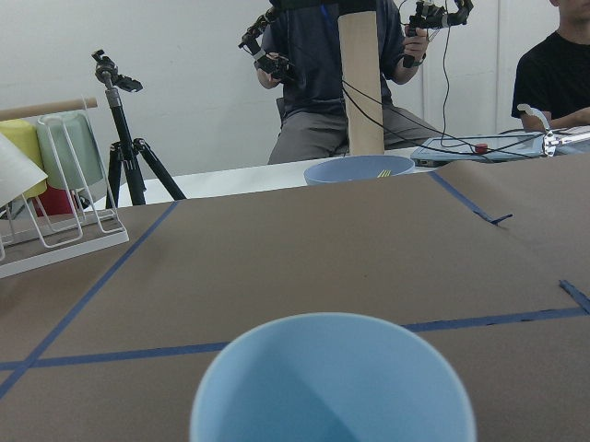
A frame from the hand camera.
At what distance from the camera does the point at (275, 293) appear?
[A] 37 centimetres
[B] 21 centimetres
A
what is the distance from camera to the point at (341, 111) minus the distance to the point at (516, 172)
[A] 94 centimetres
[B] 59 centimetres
A
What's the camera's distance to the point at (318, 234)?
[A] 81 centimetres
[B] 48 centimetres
B
